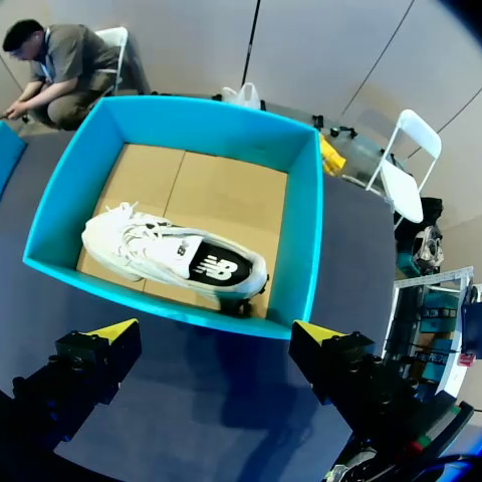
Q: To pick up the shoe at (138, 245), how wide is it across?
A) 7.1 cm
B) 13.5 cm
C) 3.7 cm
A: A
Q: Which is farther out, the box at (212, 128) or the shoe at (138, 245)?
A) the shoe
B) the box
A: B
Q: Report the depth value at the shoebox at (232, 143).
A) 34.7 cm
B) 19.1 cm
A: A
